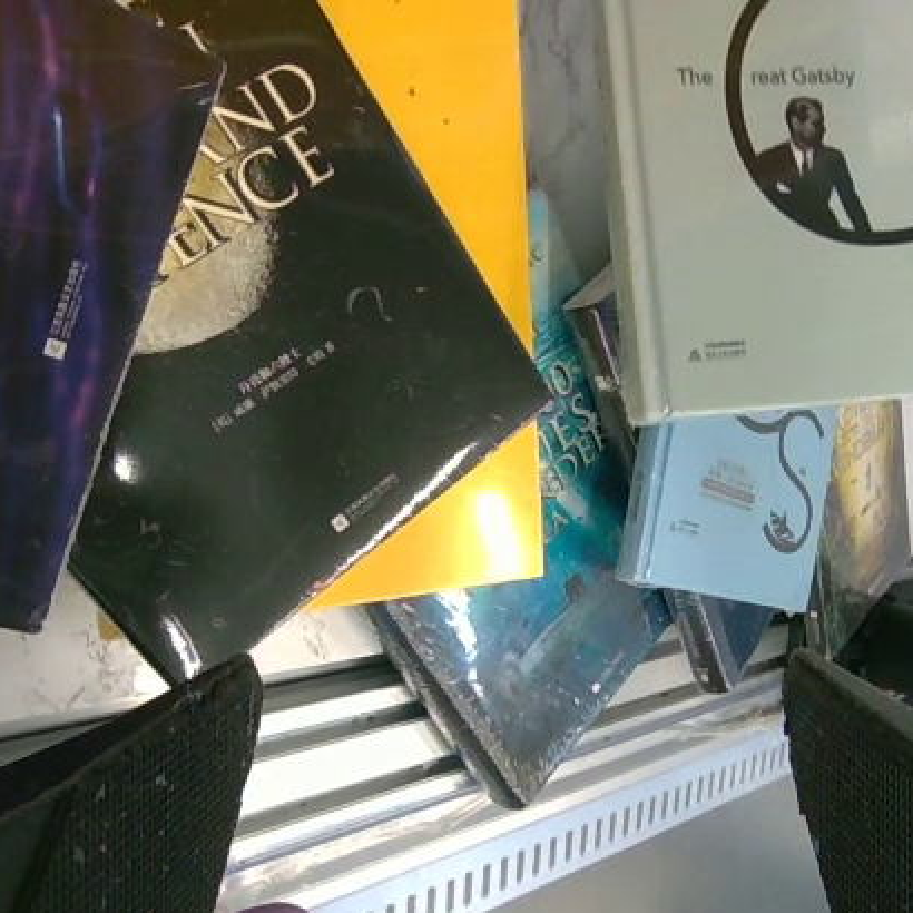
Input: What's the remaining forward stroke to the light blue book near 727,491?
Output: 188 millimeters.
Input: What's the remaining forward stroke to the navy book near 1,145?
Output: 117 millimeters.
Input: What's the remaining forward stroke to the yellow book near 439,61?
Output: 223 millimeters.
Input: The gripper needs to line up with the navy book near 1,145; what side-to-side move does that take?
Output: Left: 120 millimeters.
